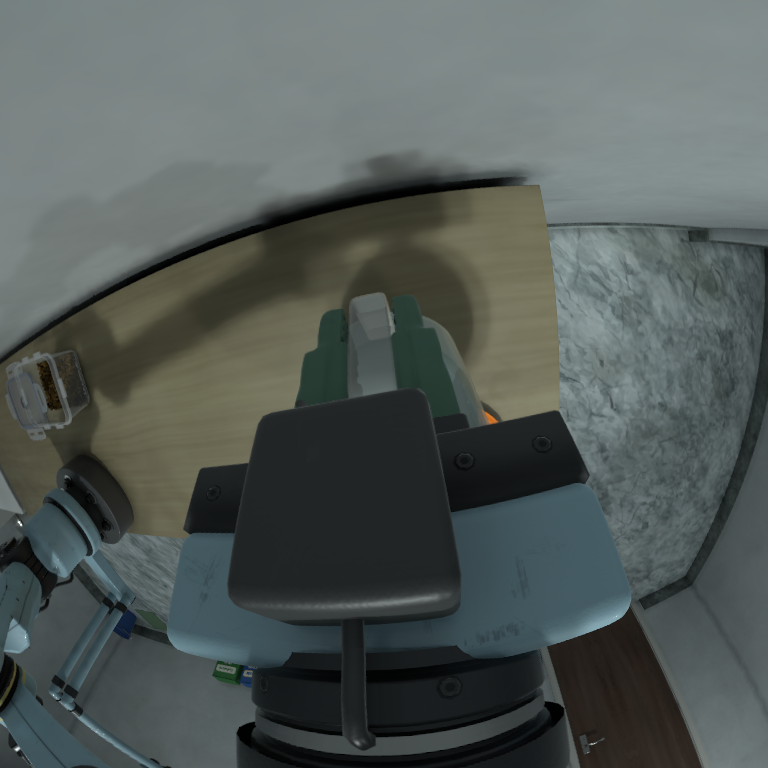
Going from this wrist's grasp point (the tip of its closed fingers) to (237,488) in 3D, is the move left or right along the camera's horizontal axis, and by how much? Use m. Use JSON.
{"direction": "left", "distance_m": 0.031}

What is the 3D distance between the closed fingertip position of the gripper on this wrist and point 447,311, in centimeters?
16.8

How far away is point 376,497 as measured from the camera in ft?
0.14

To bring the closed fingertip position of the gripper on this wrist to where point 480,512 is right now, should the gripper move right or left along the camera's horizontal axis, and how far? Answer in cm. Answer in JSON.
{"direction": "right", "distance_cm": 2.3}

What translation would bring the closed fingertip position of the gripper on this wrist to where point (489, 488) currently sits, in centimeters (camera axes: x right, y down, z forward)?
(2.6, 4.7, -9.3)

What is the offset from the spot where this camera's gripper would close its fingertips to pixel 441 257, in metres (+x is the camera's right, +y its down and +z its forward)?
(0.057, -0.089, 0.133)

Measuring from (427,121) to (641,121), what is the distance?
13.6 cm

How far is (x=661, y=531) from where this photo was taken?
59.57 inches

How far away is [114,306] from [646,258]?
161.5 cm

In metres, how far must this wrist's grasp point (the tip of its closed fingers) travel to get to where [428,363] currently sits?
0.06

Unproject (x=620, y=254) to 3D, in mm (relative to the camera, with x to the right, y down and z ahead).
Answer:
(920, -504, 1017)

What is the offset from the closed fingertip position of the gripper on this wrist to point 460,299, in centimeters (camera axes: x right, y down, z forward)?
(7.6, -5.2, 14.5)

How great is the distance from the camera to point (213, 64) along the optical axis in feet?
0.19

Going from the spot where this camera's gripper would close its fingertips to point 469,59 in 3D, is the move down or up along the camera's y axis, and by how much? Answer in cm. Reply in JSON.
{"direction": "up", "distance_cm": 9.5}

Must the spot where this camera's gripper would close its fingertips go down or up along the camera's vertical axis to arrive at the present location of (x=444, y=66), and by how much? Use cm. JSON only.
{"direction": "up", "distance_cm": 9.5}

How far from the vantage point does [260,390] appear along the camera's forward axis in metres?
0.34

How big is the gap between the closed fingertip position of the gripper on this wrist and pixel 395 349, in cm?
4.1

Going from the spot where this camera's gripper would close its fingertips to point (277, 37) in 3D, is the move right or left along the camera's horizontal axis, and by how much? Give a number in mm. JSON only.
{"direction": "left", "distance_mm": 26}

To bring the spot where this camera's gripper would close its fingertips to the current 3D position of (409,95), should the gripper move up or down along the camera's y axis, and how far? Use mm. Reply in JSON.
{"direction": "up", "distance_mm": 101}

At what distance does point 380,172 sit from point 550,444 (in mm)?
246
